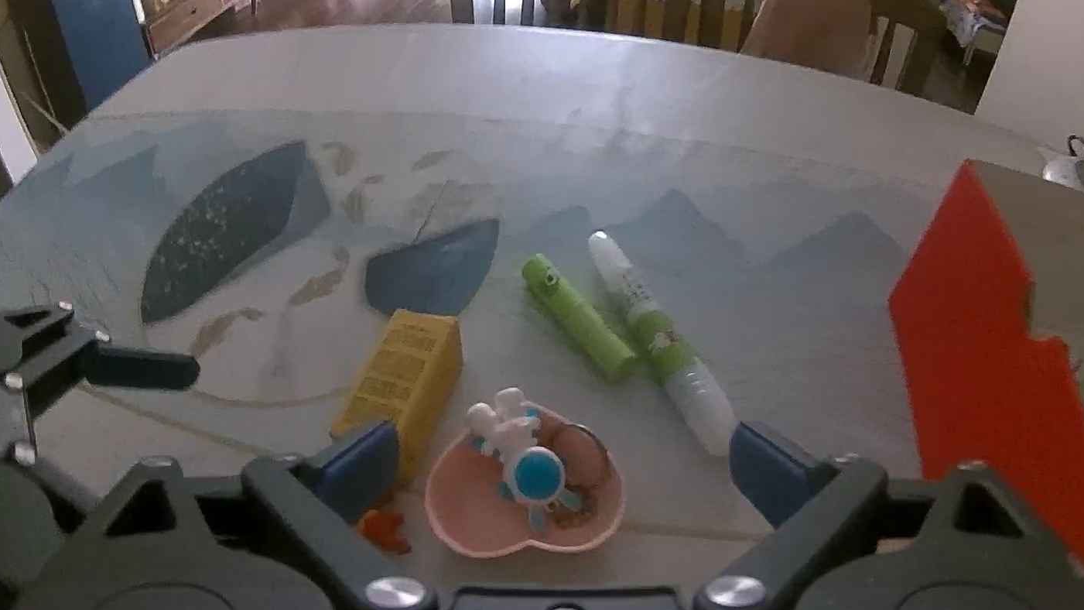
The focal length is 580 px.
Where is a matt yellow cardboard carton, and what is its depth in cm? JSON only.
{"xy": [406, 376], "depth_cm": 22.6}
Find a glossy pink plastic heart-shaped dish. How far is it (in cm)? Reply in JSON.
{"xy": [456, 500], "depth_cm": 20.7}
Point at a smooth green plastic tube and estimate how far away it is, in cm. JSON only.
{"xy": [580, 326], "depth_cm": 26.8}
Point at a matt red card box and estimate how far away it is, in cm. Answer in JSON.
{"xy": [990, 353], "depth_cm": 19.0}
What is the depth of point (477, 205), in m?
0.345
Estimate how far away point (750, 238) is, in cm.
33.2
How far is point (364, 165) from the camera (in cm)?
37.3
